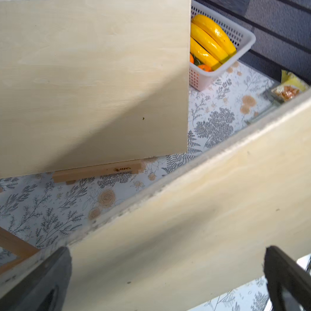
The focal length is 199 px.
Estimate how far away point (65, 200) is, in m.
0.461
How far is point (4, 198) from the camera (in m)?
0.456
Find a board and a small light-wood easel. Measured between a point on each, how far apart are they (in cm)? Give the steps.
Board: at (247, 195), depth ≈ 13.5 cm
Small light-wood easel: at (100, 171), depth ≈ 44.2 cm
Difference across the image ≈ 20.2 cm
Depth difference = 44.2 - 13.5 = 30.7 cm
Straight-line distance = √(difference across the image² + depth difference²) = √(20.2² + 30.7²) = 36.7 cm
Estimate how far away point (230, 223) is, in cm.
15.6
